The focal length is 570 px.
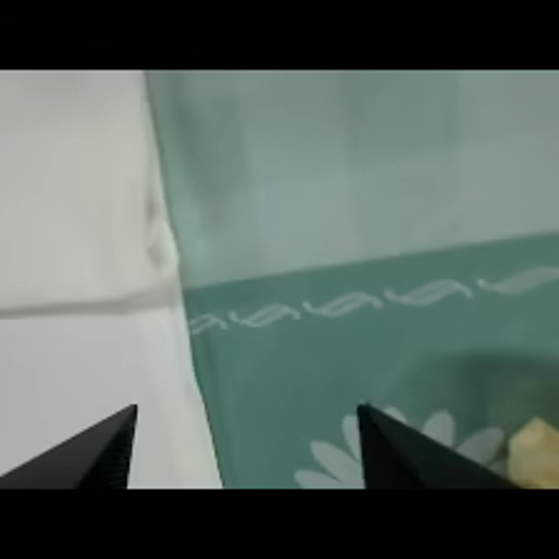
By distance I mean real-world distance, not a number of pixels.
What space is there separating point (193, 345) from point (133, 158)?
9.6cm

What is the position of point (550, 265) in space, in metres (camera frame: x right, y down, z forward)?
(0.120, -0.017, 0.224)

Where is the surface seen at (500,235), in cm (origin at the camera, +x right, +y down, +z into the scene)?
(10.1, -2.9, 22.5)

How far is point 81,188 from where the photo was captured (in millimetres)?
270

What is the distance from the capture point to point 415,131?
0.22 m

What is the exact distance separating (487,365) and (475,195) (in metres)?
0.07

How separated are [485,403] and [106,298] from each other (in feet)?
0.62

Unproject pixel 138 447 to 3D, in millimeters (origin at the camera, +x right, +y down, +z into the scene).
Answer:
(-61, 80, 333)

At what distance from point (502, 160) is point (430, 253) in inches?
1.72

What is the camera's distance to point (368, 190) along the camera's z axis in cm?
23.3

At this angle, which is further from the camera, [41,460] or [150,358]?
[150,358]

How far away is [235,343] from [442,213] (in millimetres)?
114

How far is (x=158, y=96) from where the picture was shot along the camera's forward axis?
9.49 inches

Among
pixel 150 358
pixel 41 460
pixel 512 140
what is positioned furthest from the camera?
pixel 150 358

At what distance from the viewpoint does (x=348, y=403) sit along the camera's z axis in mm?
277

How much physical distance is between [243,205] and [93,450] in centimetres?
13.5

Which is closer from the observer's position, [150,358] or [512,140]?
[512,140]

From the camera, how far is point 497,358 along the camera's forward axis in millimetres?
246

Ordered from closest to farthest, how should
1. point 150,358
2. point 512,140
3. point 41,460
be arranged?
1. point 41,460
2. point 512,140
3. point 150,358

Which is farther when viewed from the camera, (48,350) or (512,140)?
(48,350)

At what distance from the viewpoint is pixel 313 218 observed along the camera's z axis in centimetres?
24.4

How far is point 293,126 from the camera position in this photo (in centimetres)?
23.0

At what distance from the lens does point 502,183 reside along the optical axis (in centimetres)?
21.6
